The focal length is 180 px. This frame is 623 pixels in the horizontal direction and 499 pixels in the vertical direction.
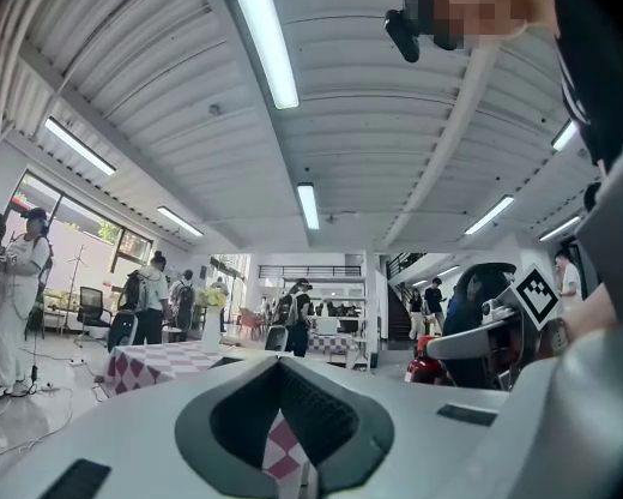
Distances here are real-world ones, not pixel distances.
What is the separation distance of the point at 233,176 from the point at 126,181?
84.53 inches

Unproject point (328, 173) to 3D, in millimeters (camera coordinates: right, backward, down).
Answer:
(269, -2583, -1114)

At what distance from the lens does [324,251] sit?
4.66 m

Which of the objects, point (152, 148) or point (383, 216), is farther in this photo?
point (383, 216)

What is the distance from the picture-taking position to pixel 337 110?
1684 millimetres

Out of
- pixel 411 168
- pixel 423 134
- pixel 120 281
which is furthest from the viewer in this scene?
pixel 120 281

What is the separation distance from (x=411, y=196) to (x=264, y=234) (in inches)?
130.98

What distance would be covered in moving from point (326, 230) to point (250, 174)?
2298 millimetres

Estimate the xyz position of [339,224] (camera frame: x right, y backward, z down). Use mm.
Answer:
(628, -4034, -546)

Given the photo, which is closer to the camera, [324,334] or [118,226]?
[324,334]

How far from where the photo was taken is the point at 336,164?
2.43 m

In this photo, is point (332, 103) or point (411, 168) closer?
point (332, 103)

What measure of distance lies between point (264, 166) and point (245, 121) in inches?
28.57

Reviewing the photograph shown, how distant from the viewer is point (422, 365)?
18.9 cm

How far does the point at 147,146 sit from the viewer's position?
5.678 ft

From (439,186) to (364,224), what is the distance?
1709mm

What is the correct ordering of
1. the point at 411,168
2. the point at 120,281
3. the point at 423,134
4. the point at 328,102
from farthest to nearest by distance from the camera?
1. the point at 120,281
2. the point at 411,168
3. the point at 423,134
4. the point at 328,102

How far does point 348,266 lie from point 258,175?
353.6cm

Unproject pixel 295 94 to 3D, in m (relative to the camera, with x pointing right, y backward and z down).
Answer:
(-0.088, -1.188, -1.220)

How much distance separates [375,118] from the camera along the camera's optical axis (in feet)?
5.71

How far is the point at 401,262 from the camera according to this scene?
5476mm

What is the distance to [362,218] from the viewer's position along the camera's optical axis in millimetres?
3755

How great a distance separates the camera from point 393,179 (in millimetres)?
2640
